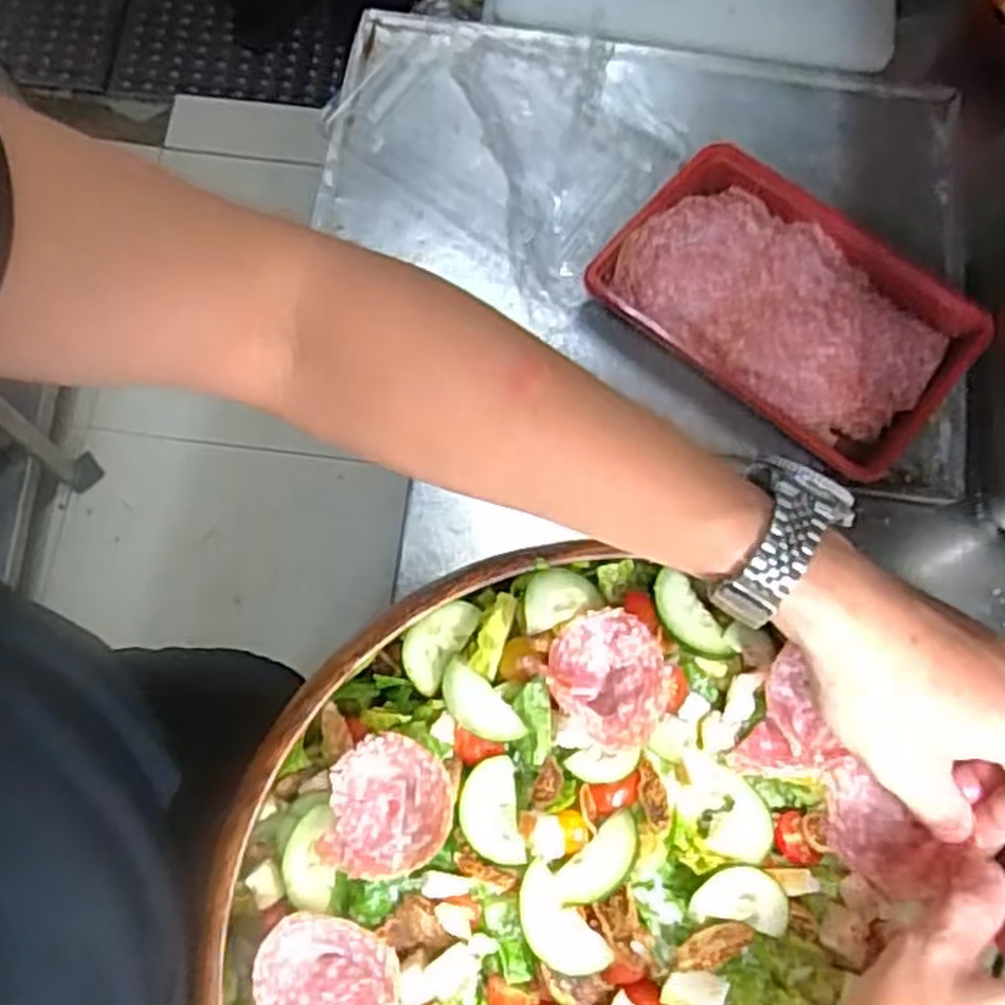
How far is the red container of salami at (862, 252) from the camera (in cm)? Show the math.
Edges: (646, 203), (934, 412)
Physical span ≈ 23.5 cm
Span in pixels = √((934 - 646)² + (412 - 203)²) = 356 px
Focal length ≈ 860 px
Distance from the camera = focal length × physical span / span in pixels = 860 × 23.5 / 356 = 56.8 cm
